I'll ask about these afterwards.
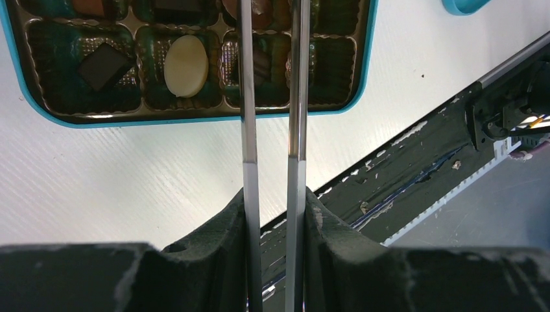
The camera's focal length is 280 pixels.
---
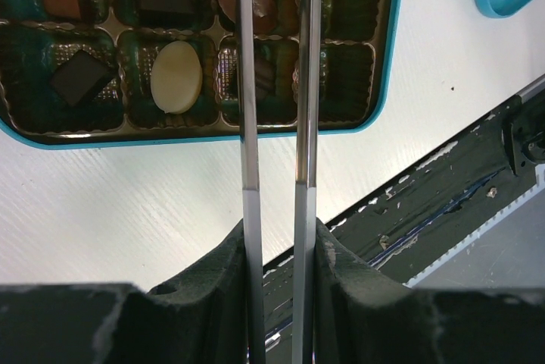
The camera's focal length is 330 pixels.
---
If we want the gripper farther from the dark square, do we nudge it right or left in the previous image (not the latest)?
right

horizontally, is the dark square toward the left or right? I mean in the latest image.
left

